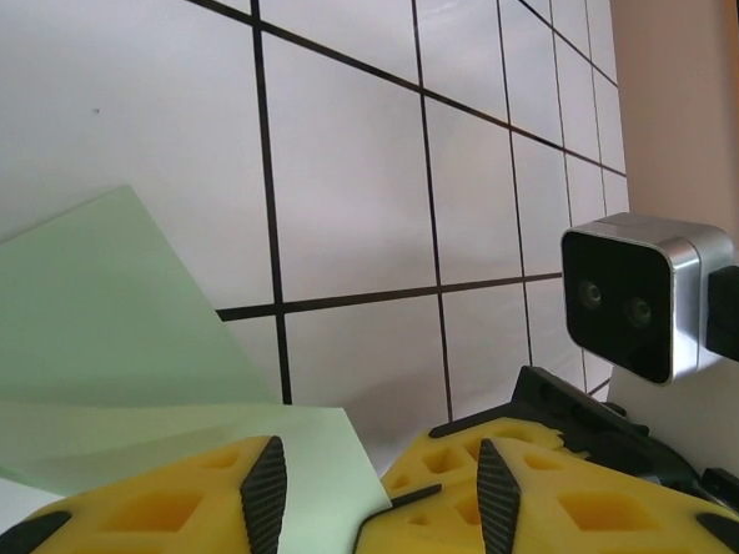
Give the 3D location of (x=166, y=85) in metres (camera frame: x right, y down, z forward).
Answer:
(-0.060, -0.057, 0.146)

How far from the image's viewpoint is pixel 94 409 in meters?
0.12

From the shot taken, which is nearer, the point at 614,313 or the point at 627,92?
the point at 614,313

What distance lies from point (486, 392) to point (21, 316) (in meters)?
0.22

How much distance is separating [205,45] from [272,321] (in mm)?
91

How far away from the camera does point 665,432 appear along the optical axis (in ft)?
0.49

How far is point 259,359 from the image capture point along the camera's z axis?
16.3 centimetres

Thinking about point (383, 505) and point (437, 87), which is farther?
point (437, 87)

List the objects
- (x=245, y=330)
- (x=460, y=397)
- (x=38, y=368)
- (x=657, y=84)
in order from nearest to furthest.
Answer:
(x=38, y=368) → (x=245, y=330) → (x=460, y=397) → (x=657, y=84)

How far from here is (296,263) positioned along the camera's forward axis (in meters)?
0.18

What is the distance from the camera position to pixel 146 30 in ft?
0.47

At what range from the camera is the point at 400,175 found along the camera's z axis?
22.8cm

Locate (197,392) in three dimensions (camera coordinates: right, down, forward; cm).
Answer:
(-5.1, 3.4, 14.6)

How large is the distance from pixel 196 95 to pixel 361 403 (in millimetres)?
126

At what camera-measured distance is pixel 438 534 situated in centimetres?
11.5

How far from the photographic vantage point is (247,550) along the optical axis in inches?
2.85

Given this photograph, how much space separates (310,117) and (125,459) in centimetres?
13.1

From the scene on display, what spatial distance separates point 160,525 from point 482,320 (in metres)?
0.23

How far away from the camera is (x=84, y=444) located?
0.12 meters

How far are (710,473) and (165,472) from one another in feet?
0.47

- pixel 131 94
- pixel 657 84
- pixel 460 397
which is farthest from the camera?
pixel 657 84

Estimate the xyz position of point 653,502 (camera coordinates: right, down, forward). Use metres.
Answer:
(0.038, 0.030, 0.065)

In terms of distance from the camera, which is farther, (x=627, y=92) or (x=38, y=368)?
(x=627, y=92)
